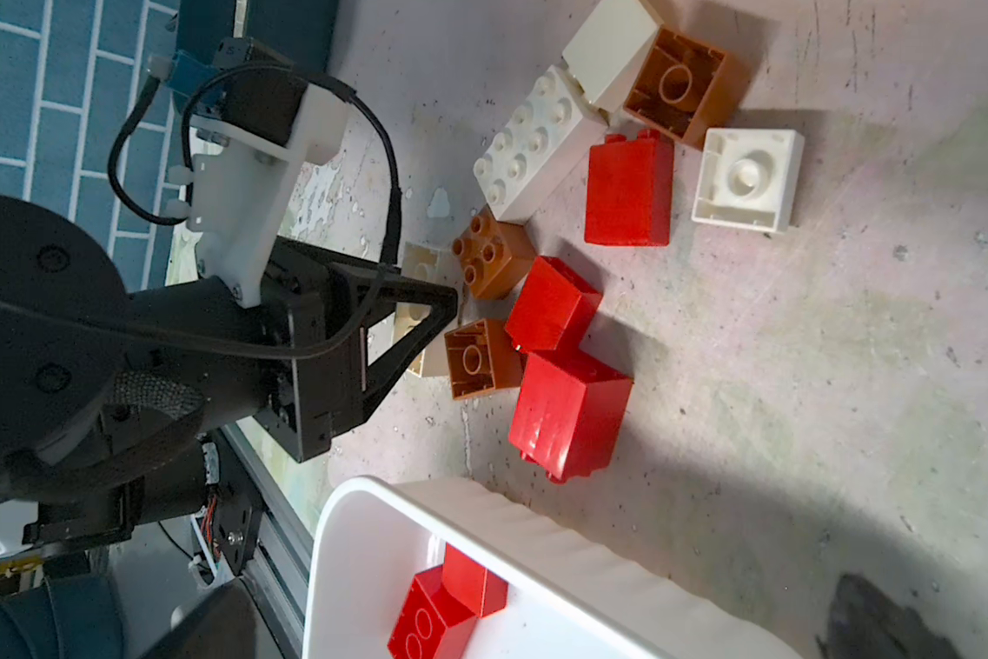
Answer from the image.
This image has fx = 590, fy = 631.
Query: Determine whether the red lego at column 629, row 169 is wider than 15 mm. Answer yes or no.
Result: Yes.
